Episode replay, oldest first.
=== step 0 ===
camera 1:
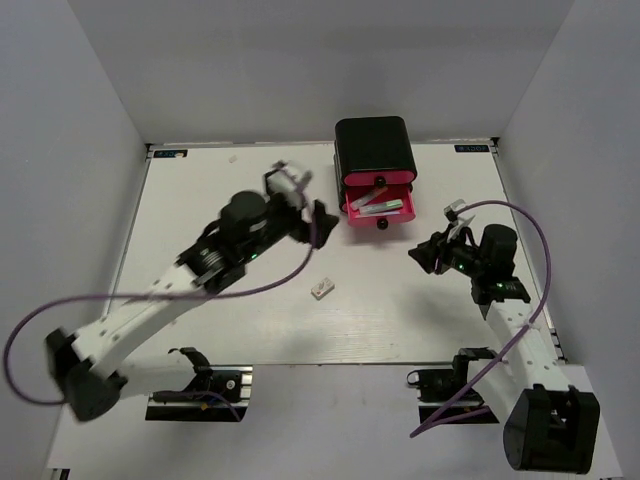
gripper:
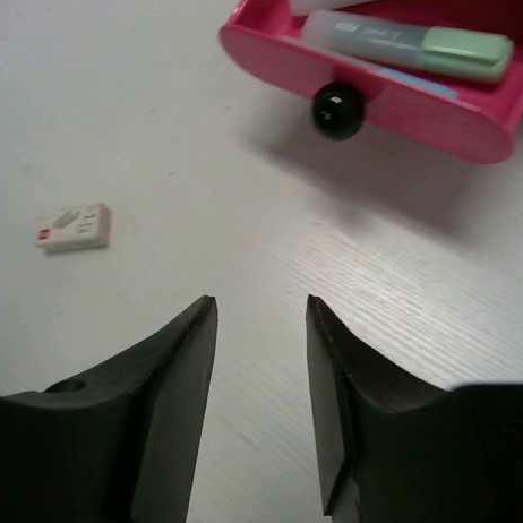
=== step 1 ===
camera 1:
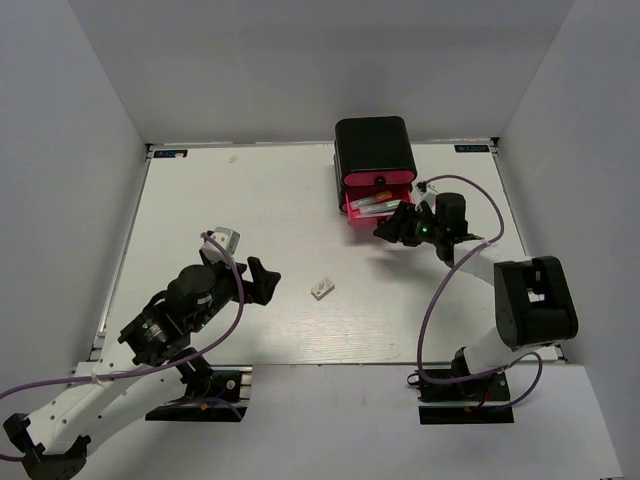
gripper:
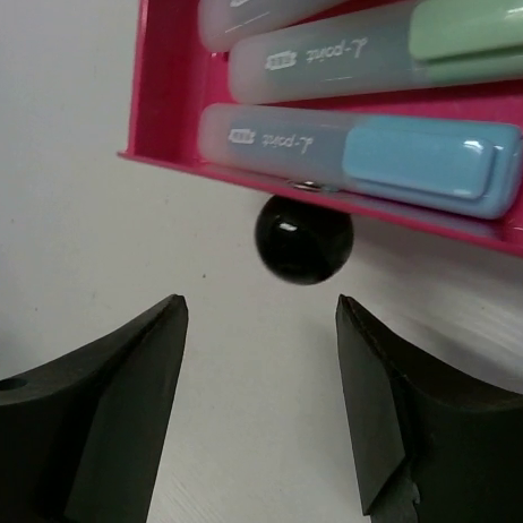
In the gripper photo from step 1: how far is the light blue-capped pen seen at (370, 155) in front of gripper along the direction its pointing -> Roughly 0.014 m.
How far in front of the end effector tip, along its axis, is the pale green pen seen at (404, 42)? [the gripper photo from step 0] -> About 0.166 m along the axis.
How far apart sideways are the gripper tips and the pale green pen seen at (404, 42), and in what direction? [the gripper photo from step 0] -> I'd say 0.074 m right.
